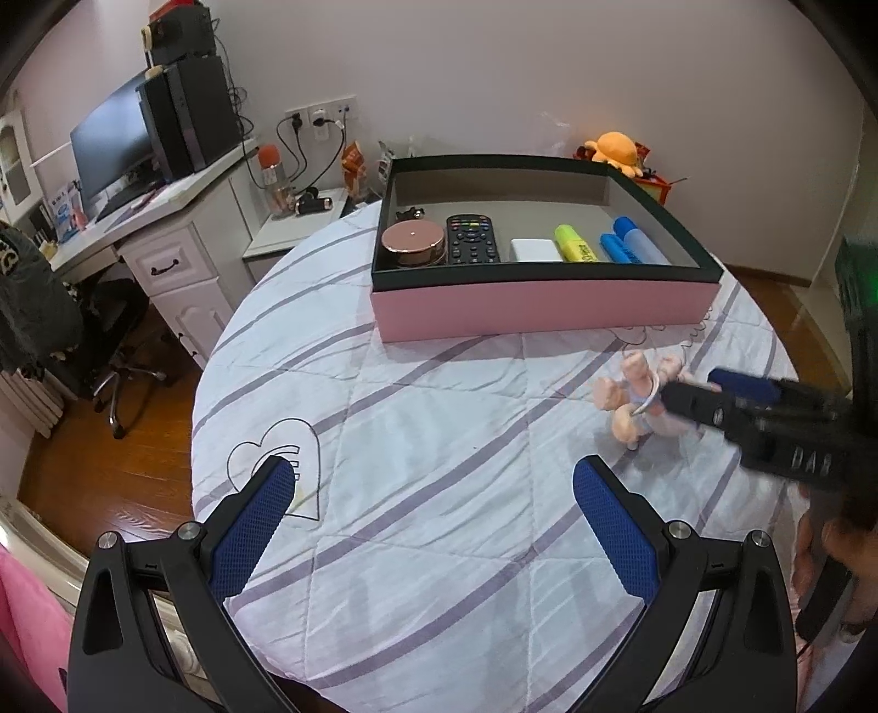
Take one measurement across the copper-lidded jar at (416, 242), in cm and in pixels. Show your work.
Physical span ≈ 4.2 cm
Edge pixels: (383, 245), (445, 241)
Apparent span = √((445 − 383)² + (245 − 241)²) = 62 px
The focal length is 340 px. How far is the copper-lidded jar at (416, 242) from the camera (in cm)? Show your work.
Depth = focal length × physical span / apparent span = 340 × 4.2 / 62 = 23.0 cm
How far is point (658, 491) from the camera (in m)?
0.15
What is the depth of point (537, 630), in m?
0.12
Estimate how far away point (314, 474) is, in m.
0.17
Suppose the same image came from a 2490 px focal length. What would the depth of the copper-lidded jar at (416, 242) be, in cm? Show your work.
Depth = focal length × physical span / apparent span = 2490 × 4.2 / 62 = 168.7 cm
